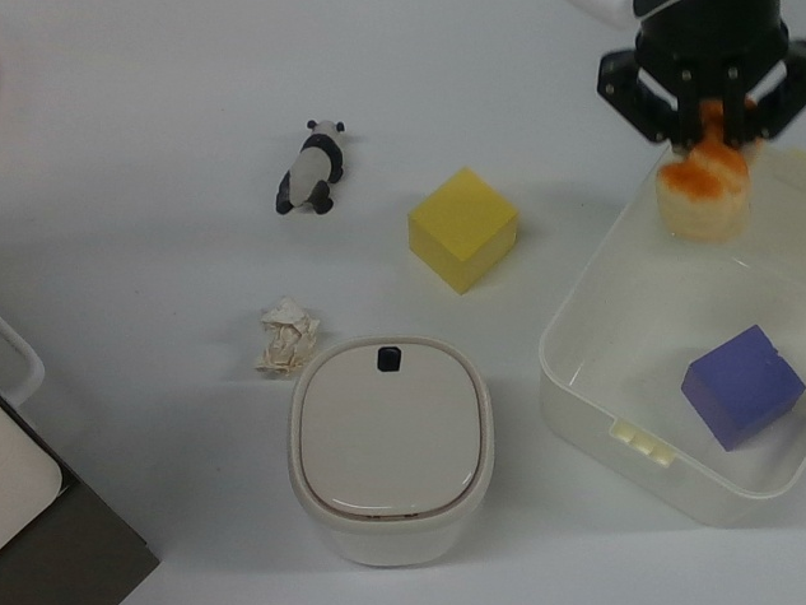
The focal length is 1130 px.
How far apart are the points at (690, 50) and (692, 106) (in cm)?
6.1
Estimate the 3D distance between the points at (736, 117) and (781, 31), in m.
0.055
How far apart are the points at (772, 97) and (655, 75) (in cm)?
7.8
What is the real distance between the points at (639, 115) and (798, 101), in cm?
9.1
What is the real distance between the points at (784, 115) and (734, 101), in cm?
3.3
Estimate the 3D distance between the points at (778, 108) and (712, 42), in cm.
8.5
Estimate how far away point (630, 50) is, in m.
0.657
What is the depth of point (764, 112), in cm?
67.4
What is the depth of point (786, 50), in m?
0.629
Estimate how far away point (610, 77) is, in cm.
65.7
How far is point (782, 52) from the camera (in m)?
0.627
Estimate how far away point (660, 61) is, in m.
0.644
